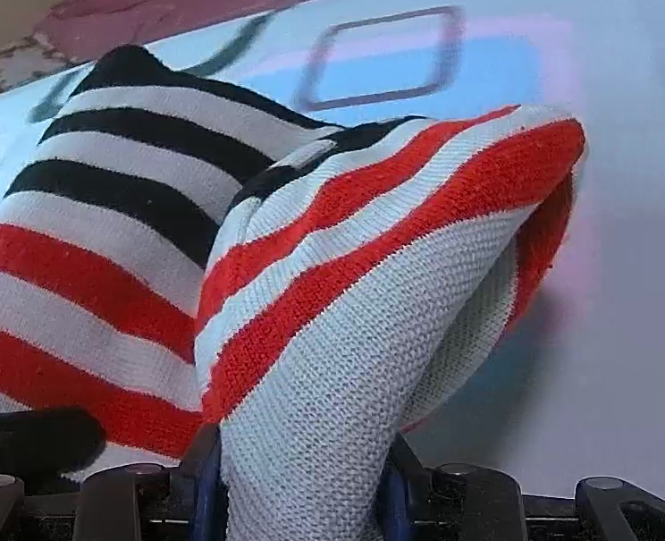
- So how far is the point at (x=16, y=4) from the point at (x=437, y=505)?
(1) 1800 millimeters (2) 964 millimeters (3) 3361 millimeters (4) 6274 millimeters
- 1
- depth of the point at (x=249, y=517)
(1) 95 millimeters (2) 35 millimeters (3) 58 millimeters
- 1
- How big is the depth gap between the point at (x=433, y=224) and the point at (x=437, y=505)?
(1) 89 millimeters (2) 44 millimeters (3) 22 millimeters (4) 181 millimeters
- 3
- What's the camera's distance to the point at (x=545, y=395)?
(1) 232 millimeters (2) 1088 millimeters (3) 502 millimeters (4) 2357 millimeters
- 1
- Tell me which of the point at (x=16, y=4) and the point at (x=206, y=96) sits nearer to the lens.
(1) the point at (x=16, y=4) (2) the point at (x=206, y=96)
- 2
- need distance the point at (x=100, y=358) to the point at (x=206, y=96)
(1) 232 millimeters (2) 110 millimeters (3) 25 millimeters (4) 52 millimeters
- 2
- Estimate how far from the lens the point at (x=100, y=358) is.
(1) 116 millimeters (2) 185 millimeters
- 2
